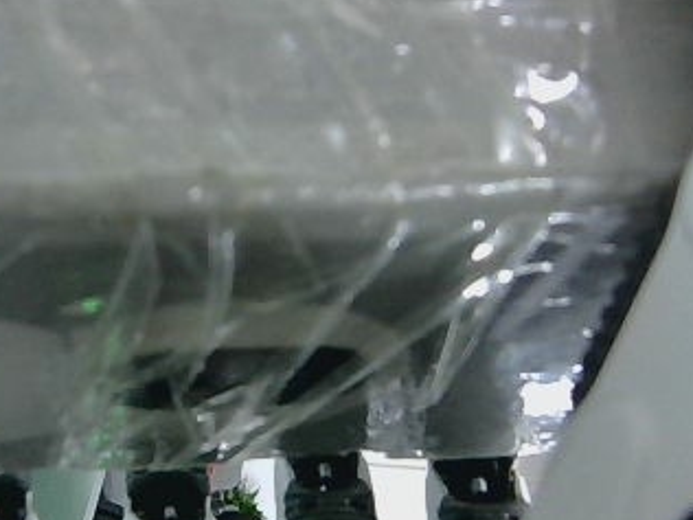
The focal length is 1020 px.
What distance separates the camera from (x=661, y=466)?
94 mm

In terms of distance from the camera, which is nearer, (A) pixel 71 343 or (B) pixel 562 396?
(A) pixel 71 343

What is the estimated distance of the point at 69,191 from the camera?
0.313 ft

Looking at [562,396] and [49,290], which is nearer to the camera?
[49,290]

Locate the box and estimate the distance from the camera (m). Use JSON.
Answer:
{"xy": [62, 71], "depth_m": 0.099}

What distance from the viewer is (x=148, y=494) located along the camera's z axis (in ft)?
0.62

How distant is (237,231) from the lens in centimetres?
10.2

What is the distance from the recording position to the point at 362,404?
0.15 metres

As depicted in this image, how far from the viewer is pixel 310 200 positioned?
101 mm

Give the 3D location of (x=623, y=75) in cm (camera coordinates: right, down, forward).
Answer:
(2.9, -1.9, 11.3)

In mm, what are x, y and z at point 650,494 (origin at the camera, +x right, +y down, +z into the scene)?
(27, 21, 94)

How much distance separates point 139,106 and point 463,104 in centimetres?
3.3

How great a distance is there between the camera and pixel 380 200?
10.3 centimetres

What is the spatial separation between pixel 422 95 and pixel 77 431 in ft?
0.24

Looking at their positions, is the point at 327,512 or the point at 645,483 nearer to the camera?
the point at 645,483

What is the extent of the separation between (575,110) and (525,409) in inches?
2.50

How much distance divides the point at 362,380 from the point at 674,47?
59 mm

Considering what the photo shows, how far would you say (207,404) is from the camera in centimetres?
14.2
